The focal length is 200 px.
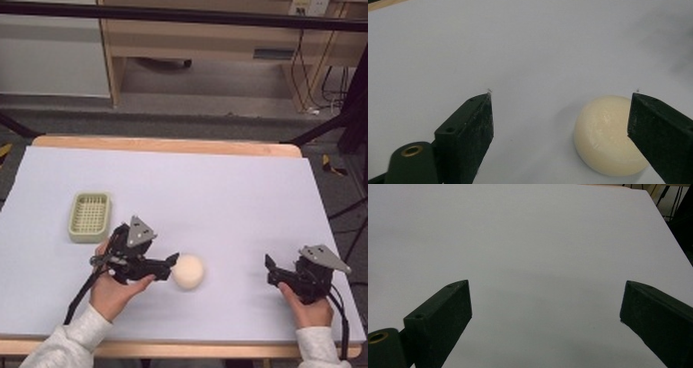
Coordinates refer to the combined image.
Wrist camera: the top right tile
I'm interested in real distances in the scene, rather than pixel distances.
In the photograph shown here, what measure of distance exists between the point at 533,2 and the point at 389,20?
21.9 cm

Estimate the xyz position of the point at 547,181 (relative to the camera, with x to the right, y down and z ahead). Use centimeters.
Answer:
(1.4, 7.4, 15.9)

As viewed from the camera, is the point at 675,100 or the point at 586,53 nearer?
the point at 675,100

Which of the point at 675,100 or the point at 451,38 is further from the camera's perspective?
the point at 451,38

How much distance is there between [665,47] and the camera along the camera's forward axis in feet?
0.83

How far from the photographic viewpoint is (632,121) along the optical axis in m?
0.09

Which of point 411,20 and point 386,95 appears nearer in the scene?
point 386,95

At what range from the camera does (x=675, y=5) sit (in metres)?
0.32

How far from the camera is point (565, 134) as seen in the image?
183 millimetres

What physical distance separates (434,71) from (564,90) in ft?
0.50

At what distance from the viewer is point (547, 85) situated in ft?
0.72

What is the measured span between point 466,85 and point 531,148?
0.339 ft

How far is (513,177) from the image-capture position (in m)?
0.16

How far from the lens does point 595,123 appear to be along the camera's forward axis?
0.499 ft

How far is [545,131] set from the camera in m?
0.19

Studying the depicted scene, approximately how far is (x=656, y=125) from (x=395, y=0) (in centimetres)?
41.2

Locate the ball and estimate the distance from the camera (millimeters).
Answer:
(607, 136), 145 millimeters

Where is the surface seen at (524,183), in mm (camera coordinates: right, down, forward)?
(-5, 75, 159)
